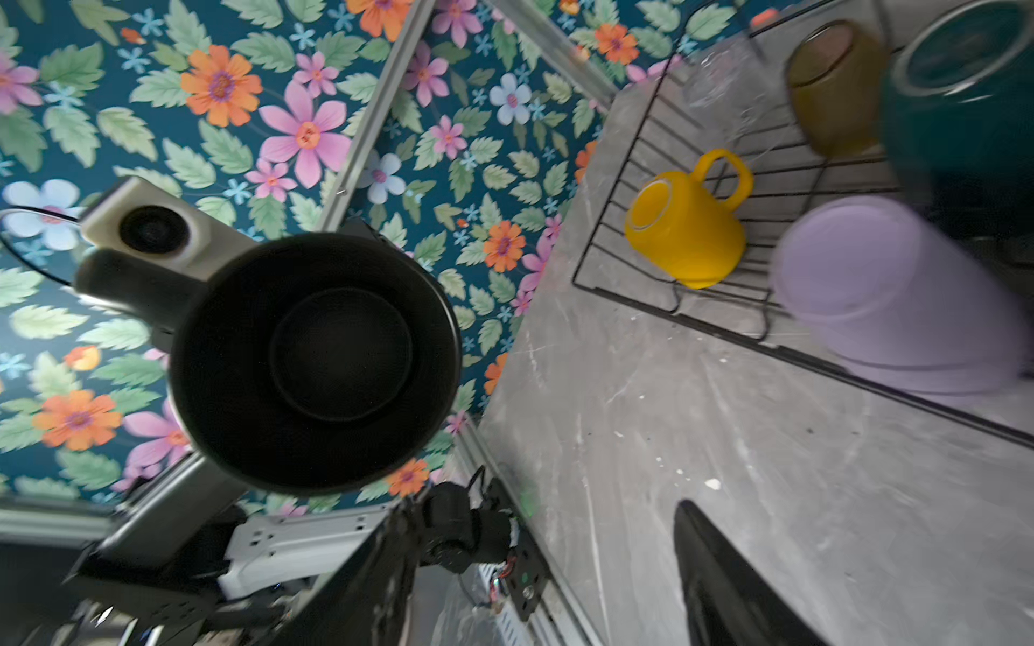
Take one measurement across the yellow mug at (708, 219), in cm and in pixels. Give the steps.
Actual size ~ 11.1 cm
Edge pixels: (654, 178), (745, 247)
Size in pixels = sqrt((745 - 654)**2 + (247 - 178)**2) = 114 px
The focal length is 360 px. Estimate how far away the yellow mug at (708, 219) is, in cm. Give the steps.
Distance = focal length * actual size / size in pixels = 360 * 11.1 / 114 = 35.1 cm
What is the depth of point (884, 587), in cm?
23.0
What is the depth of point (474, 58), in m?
0.699
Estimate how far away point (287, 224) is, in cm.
61.9
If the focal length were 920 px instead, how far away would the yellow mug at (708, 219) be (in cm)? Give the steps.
Distance = focal length * actual size / size in pixels = 920 * 11.1 / 114 = 89.6 cm
